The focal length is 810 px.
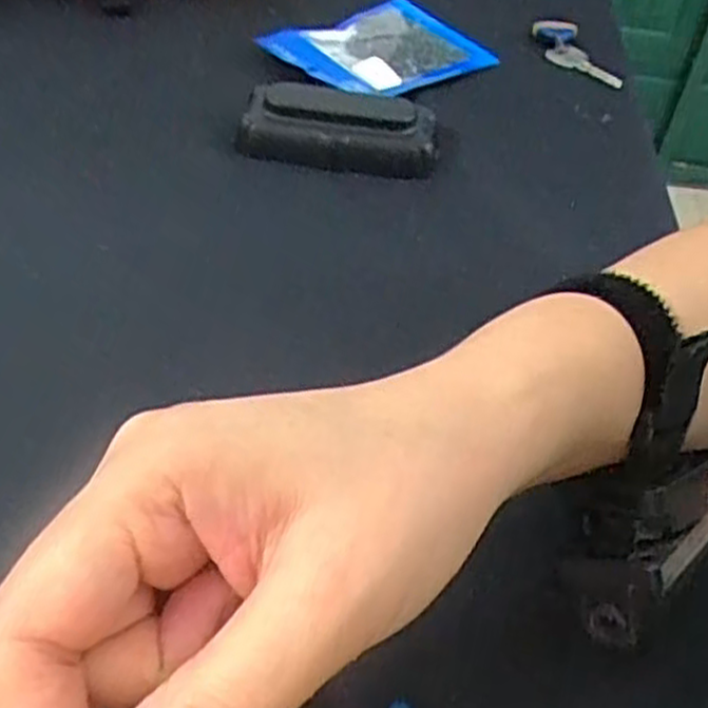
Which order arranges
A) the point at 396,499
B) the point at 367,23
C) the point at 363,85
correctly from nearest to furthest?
the point at 396,499 → the point at 363,85 → the point at 367,23

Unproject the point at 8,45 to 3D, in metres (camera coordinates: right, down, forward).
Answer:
(-0.223, -0.199, 0.521)

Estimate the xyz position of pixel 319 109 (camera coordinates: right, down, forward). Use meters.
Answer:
(-0.019, -0.133, 0.435)

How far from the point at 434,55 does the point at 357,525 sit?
448 mm

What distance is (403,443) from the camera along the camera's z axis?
17.2cm

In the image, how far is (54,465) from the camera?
298 millimetres

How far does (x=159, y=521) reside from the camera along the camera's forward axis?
157mm

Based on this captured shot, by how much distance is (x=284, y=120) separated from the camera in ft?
1.44

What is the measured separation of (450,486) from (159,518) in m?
0.06

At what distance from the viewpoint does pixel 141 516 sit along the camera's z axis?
0.15 metres

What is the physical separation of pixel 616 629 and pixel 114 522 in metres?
0.16

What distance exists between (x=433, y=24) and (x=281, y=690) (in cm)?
53.0

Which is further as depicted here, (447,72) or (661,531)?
(447,72)

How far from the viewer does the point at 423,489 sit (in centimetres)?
16.9

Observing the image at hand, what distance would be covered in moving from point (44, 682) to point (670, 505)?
0.18 metres

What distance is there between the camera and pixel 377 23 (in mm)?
552

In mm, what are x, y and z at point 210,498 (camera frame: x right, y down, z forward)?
(-28, 28, 159)

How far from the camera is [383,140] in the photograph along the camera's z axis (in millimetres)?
434

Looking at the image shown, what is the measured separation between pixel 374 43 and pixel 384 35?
0.050 ft

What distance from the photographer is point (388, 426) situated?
17.4cm

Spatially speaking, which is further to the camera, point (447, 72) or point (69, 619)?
point (447, 72)

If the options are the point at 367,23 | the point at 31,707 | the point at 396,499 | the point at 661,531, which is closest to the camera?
the point at 31,707

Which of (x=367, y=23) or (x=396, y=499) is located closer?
(x=396, y=499)
